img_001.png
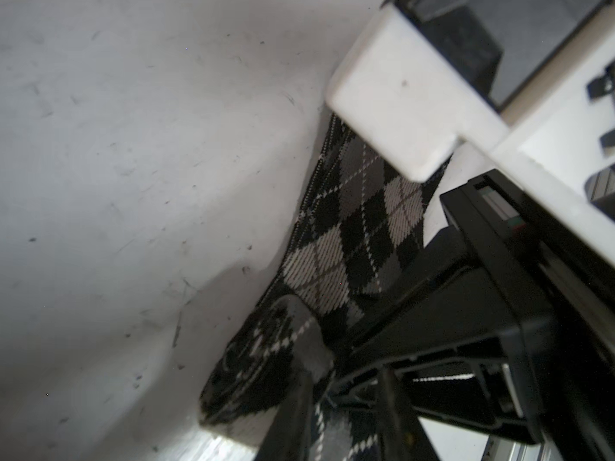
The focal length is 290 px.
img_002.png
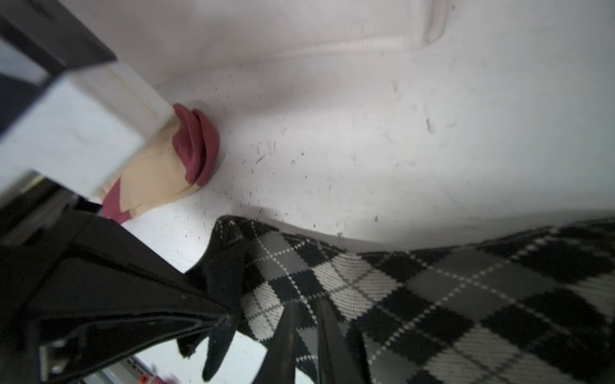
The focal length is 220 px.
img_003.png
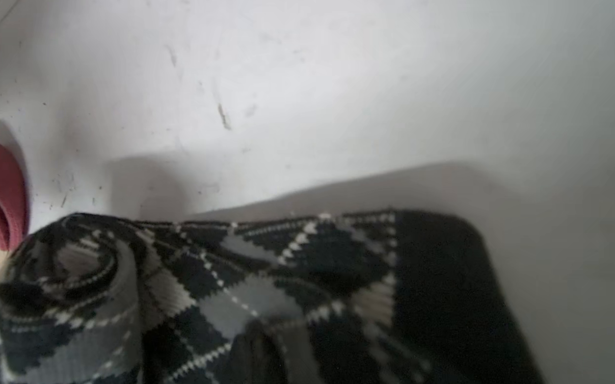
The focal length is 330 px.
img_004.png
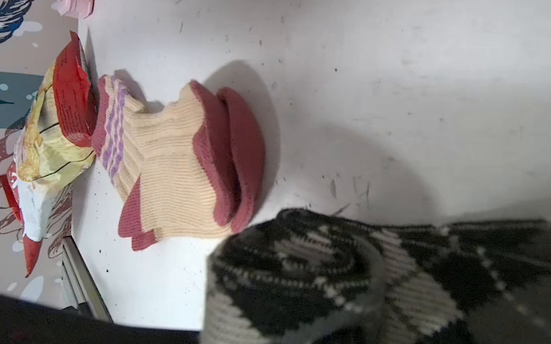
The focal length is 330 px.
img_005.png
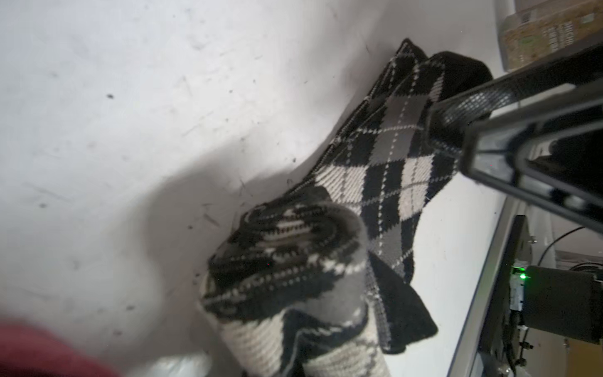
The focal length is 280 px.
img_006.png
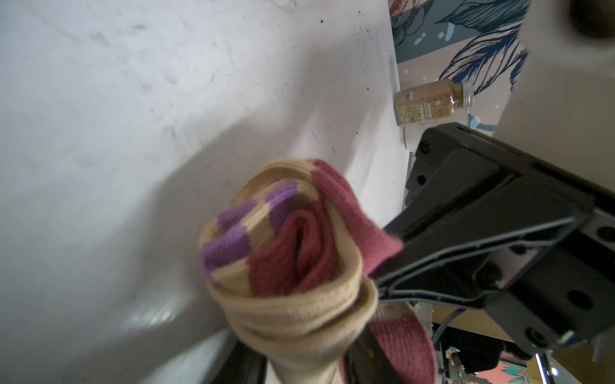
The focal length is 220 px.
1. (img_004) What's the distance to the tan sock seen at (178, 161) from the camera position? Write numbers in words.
Twenty-three centimetres.
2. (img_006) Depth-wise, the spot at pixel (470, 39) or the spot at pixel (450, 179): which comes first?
The spot at pixel (450, 179).
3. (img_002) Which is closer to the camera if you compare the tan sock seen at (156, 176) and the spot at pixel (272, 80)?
The spot at pixel (272, 80).
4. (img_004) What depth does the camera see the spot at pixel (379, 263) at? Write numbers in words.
Nine centimetres.
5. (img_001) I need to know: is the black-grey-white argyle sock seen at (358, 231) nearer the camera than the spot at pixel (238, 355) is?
No.
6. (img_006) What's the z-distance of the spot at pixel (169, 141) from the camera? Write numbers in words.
Six centimetres.
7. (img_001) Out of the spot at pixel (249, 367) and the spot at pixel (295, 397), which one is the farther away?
The spot at pixel (249, 367).
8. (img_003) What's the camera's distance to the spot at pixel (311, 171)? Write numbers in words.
Eight centimetres.
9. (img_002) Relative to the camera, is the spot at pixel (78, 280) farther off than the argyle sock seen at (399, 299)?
No.
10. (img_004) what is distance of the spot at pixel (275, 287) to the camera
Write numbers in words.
Eight centimetres.
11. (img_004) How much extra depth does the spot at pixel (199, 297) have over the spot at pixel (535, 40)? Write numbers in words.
Seventeen centimetres.
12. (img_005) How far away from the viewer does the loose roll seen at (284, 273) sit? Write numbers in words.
Six centimetres.
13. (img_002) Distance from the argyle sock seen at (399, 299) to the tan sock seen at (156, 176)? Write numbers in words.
Twenty-four centimetres.
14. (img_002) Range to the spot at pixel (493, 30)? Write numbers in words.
Eleven centimetres.
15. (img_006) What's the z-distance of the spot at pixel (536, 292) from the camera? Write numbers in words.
Ten centimetres.
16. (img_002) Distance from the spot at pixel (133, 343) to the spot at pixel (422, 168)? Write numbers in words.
Eighteen centimetres.
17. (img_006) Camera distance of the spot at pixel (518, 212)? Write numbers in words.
Eight centimetres.
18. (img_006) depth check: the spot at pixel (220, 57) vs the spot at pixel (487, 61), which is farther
The spot at pixel (487, 61).
